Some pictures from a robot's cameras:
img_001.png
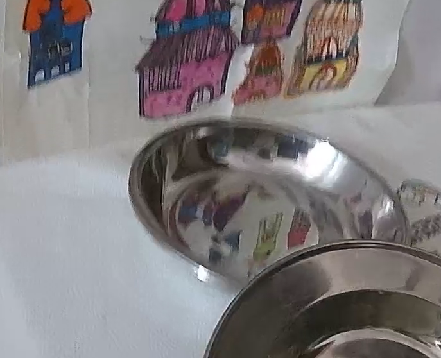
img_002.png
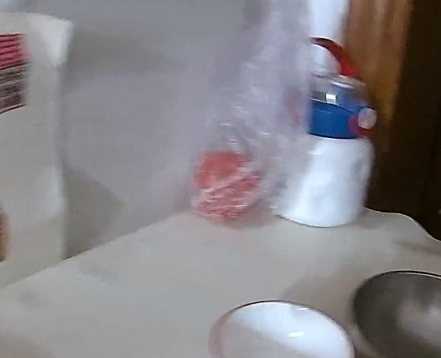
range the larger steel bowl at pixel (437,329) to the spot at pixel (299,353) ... 4.3 in
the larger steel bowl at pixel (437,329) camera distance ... 12.6 in
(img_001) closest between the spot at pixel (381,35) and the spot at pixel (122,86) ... the spot at pixel (122,86)
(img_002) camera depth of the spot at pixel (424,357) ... 12.0 in
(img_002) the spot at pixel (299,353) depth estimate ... 12.2 in
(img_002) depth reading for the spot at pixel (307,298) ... 15.7 in
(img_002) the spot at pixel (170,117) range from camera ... 19.6 in
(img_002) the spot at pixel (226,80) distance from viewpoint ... 21.3 in
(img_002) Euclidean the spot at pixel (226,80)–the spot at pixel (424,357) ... 14.3 in
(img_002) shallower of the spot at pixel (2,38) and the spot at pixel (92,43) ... the spot at pixel (2,38)
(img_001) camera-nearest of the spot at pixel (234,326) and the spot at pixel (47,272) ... the spot at pixel (234,326)
